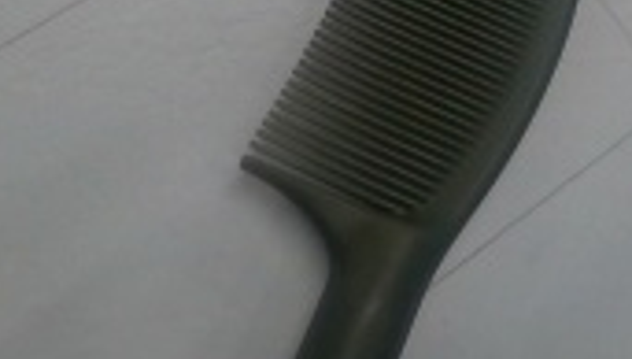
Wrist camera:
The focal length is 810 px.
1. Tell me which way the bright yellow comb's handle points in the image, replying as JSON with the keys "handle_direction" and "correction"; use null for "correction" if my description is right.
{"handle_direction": "toward the bottom", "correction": "the comb is dark, not bright yellow"}
2. From this vantage point, how far off is the spot at pixel column 460, row 64?
17.5 centimeters.
3. Is the spot at pixel column 423, row 123 at less than 9 centimeters from the camera? Return a boolean.
False
4. Is the comb at pixel column 423, row 83 nearer than 34 centimeters to the camera or not? Return a boolean.
True
5. Are the camera and the spot at pixel column 86, row 242 less than 7 centimeters apart? Return a boolean.
False
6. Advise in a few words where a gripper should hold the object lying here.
By the handle, avoiding the teeth
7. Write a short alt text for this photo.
Dark comb on a pale surface
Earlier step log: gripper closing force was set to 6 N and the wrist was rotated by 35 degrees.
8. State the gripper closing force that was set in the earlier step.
The gripper closing force was set to 6 N.
